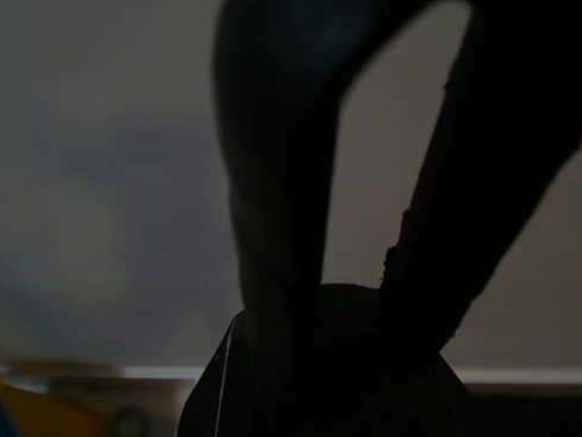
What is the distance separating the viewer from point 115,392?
784 millimetres

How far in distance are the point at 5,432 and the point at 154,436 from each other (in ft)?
0.885

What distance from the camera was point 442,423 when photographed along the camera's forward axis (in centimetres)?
6.6

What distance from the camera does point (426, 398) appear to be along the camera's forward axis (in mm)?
70

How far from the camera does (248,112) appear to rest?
0.059m

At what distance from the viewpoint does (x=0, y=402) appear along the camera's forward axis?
52.9 cm

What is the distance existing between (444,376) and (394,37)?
0.166ft

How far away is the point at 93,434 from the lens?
29.05 inches

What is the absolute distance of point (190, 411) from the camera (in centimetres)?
6.9

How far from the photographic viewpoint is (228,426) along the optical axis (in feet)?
0.214

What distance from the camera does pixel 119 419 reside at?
0.766 meters

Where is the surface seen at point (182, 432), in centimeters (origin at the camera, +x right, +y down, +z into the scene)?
(-1.5, 3.0, 6.7)

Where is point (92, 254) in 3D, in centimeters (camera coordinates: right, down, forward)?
(-12.4, 2.2, 29.2)

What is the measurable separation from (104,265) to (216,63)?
27.5 centimetres

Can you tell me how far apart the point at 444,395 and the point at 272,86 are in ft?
0.167

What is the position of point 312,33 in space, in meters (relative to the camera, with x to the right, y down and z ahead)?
(0.002, -0.020, 0.051)
